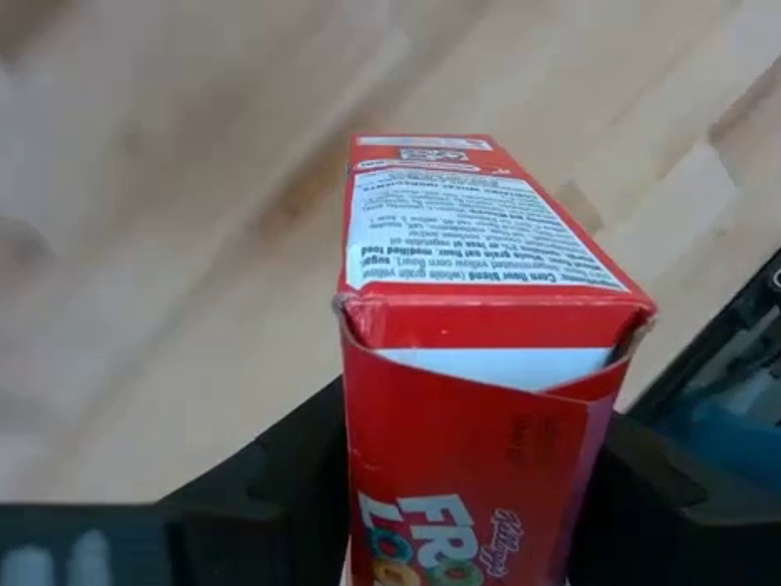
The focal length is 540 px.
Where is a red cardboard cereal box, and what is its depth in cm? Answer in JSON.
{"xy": [493, 311], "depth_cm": 6.0}
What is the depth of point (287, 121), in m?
0.21
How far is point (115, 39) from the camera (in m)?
0.19
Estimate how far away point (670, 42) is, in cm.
25.5
